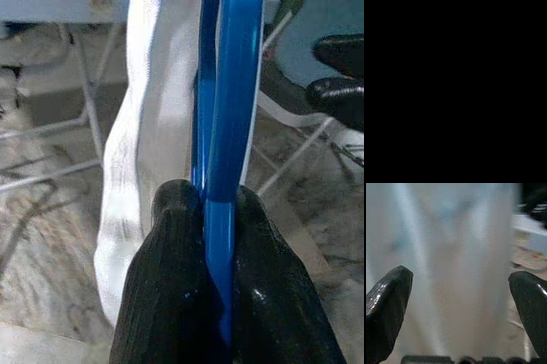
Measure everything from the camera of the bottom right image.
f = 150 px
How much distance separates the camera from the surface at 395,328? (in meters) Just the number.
0.073
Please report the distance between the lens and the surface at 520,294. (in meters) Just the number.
0.090
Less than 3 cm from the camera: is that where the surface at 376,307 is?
no
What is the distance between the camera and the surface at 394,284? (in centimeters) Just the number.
7.2
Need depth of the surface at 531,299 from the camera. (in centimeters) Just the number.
8.0
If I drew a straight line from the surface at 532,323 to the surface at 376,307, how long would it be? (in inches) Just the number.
2.9
